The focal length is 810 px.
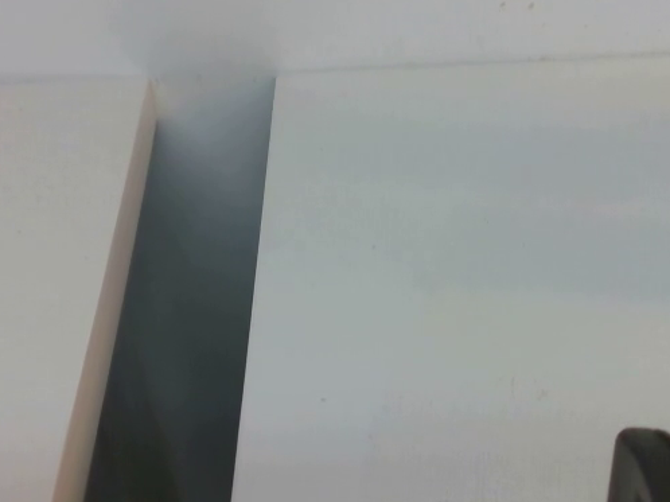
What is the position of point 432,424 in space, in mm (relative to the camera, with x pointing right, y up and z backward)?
(38, -68, -316)

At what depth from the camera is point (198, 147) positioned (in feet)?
2.007

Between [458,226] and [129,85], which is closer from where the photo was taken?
[458,226]

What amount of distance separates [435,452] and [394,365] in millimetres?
48

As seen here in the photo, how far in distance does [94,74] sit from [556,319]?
0.383m

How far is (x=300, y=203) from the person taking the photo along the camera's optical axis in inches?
17.35

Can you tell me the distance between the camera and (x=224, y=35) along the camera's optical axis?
0.561 m

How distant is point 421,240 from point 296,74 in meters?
0.202

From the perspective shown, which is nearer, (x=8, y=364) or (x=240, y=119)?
(x=8, y=364)

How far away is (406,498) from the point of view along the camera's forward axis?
290 mm

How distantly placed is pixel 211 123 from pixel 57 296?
23.4 centimetres

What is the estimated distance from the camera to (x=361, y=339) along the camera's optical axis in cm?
35.6

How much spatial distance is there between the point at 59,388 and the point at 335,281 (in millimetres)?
132

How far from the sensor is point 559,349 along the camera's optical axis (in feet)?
1.121

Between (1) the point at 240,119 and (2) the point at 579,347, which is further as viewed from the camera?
(1) the point at 240,119

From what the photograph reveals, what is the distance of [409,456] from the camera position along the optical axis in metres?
0.304

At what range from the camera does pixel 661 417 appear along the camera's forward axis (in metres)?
0.309

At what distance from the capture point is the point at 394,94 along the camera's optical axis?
0.530m

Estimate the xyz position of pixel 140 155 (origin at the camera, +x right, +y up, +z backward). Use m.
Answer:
(-0.123, 0.060, -0.521)

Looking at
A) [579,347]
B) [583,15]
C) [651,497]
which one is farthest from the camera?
[583,15]

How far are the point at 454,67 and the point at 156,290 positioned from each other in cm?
31.0

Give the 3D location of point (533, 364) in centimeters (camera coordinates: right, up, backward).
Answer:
(8.3, -4.7, -33.7)

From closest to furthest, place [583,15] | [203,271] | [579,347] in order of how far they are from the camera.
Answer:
[579,347] < [583,15] < [203,271]
